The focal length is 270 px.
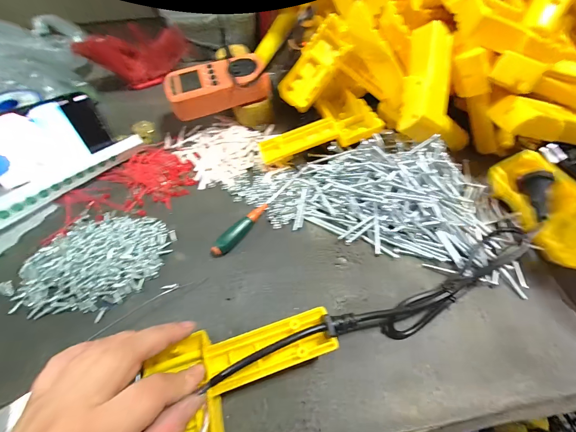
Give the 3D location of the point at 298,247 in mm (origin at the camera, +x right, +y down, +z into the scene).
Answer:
(11, 33, 284)

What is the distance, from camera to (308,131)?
1.117 feet

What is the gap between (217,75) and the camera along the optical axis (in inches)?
13.57

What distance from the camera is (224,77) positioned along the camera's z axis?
340 millimetres

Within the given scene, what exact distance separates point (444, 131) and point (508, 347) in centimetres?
23.4

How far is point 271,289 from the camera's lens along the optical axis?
0.258 meters

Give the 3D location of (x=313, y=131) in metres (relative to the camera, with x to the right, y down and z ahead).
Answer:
(0.032, -0.106, 0.340)

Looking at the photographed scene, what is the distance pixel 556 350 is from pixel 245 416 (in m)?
0.269

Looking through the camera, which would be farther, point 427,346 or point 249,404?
point 427,346

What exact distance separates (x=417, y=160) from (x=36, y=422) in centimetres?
37.1

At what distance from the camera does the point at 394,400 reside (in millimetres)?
213

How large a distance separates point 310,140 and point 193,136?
0.167 m

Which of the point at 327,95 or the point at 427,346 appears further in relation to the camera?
the point at 327,95

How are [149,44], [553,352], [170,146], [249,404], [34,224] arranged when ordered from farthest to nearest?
[149,44], [170,146], [34,224], [553,352], [249,404]

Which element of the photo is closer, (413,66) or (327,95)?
(413,66)

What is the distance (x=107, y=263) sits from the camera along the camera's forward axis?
264 millimetres

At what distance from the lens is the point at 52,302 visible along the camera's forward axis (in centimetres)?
24.6

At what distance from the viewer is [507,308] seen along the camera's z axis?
0.254m

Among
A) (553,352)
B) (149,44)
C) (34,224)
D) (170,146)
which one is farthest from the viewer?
(149,44)

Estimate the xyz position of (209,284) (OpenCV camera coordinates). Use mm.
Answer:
(-77, 67, 263)

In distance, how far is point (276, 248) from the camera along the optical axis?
0.932 feet

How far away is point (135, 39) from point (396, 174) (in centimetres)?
44.9

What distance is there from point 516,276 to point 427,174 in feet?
0.431
